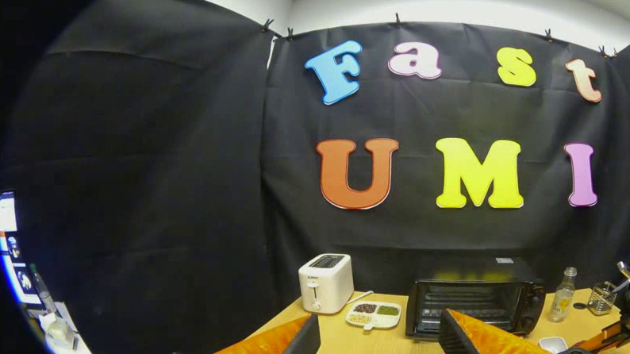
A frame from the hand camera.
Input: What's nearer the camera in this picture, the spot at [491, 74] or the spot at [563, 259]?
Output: The spot at [563, 259]
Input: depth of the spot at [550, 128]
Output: 647 millimeters
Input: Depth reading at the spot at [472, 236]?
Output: 725 millimeters
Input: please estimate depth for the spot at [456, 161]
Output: 802 millimeters
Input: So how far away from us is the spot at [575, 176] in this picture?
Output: 563 millimeters
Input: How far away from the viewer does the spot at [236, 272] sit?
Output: 878 millimeters
